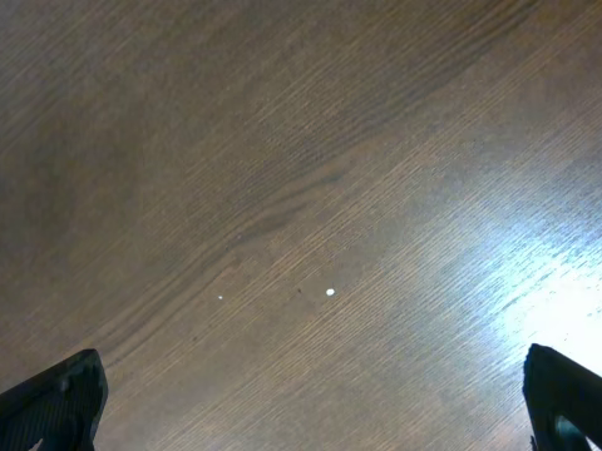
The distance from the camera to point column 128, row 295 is 0.297 m.
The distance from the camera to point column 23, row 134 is 0.289 m.
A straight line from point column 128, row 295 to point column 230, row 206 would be 0.100 m long.
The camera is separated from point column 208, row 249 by 0.295 m.
